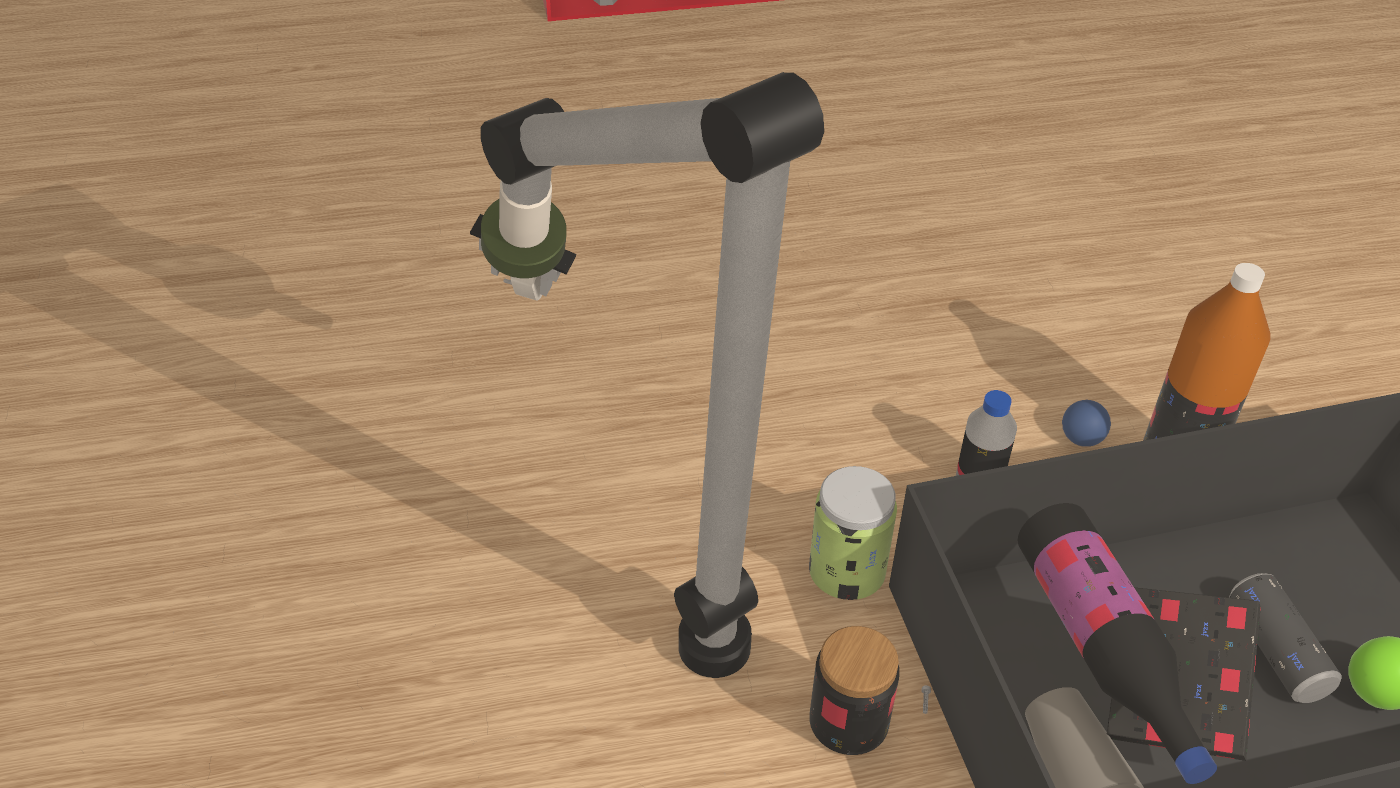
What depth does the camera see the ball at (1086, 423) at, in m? around 1.61 m
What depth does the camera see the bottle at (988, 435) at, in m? around 1.53 m
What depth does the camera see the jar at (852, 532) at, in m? around 1.40 m
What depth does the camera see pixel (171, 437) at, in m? around 1.65 m
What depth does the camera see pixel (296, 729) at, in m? around 1.37 m
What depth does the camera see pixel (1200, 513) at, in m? around 1.54 m
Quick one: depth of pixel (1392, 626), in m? around 1.47 m
